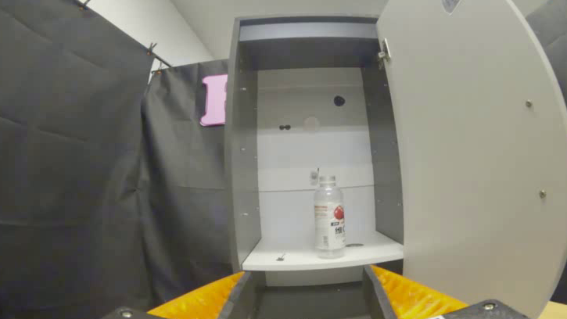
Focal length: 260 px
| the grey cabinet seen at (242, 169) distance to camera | 23.4 in |
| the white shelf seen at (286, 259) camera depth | 20.8 in |
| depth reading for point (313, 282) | 28.5 in |
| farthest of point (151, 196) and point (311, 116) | point (151, 196) |
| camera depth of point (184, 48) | 93.0 in |
